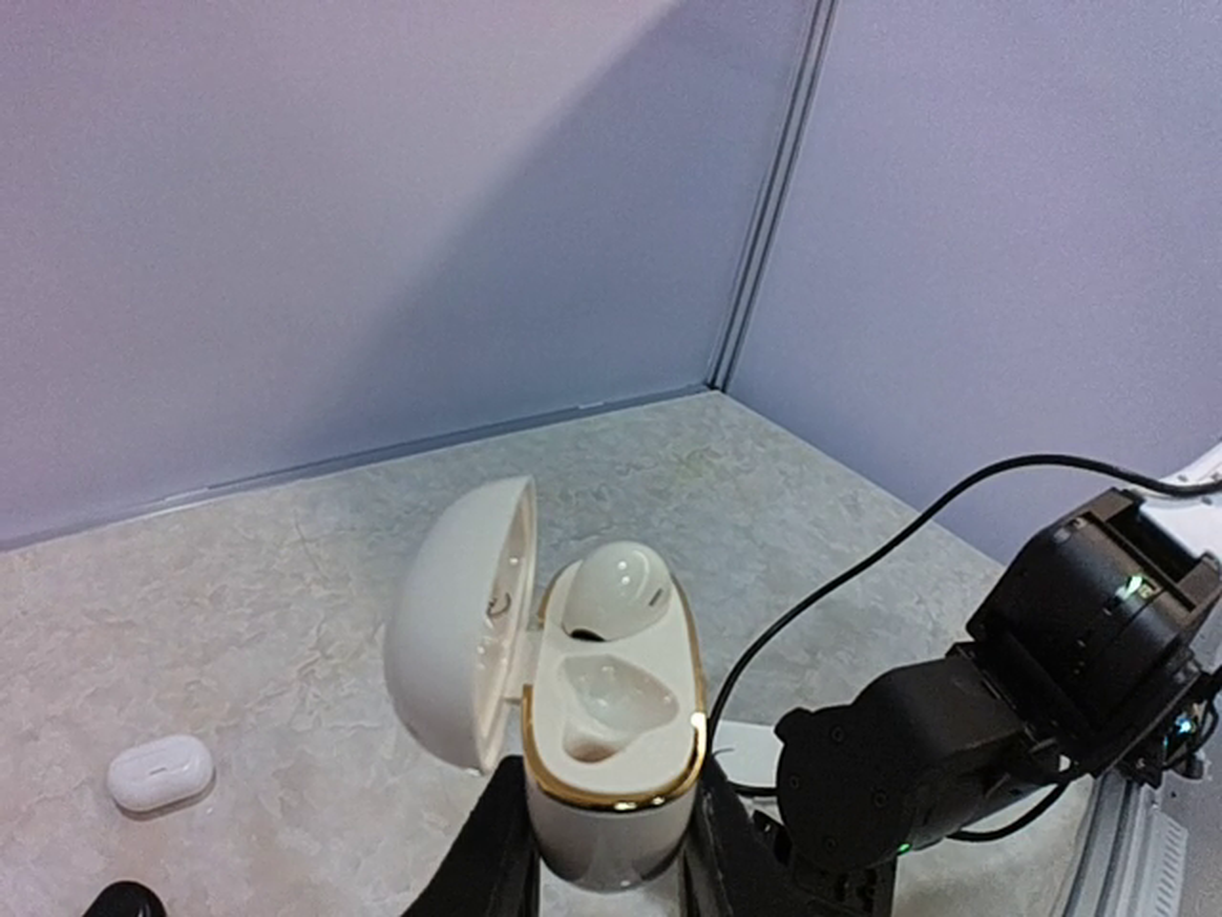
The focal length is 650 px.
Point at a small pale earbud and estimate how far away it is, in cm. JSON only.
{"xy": [621, 591], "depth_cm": 8.9}
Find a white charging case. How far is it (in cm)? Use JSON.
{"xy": [613, 711], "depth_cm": 7.6}
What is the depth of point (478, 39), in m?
0.51
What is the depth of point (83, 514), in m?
0.45
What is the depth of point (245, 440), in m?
0.55
